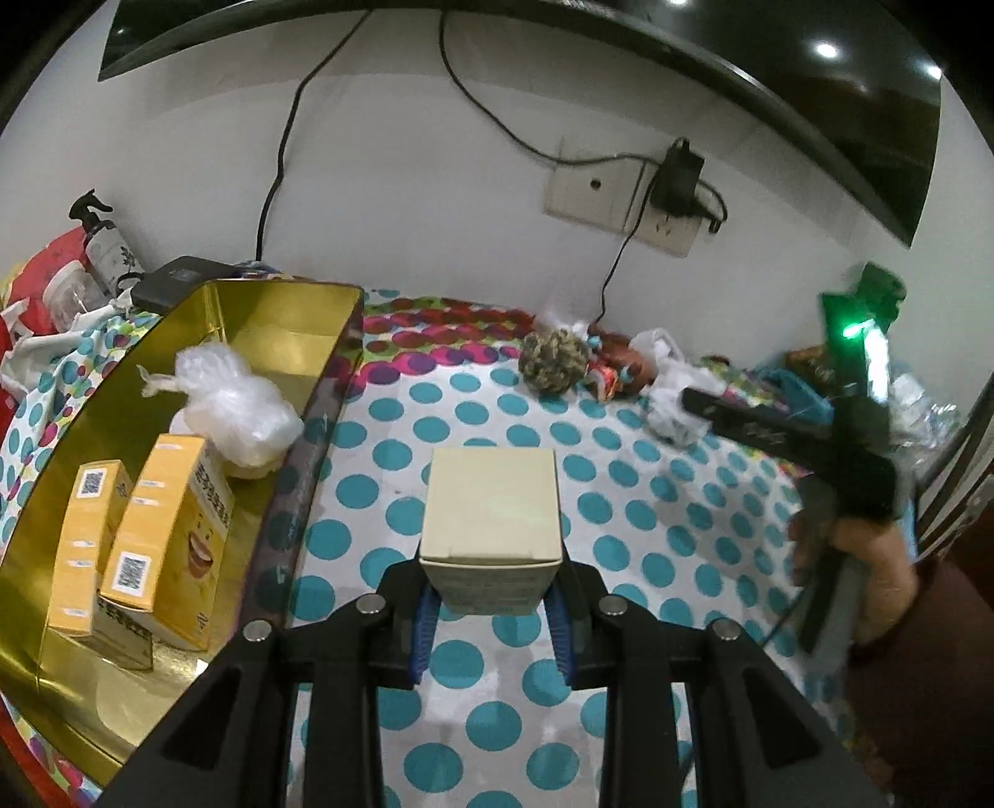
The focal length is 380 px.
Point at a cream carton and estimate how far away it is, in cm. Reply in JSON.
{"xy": [490, 529], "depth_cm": 7.5}
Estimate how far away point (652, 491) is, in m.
0.249
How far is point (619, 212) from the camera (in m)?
0.323
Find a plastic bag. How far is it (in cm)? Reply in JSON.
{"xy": [229, 404], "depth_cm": 13.0}
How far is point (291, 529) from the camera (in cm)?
15.1
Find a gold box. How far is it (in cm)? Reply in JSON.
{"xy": [291, 298], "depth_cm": 26.4}
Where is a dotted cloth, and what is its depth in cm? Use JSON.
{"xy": [621, 497], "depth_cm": 23.9}
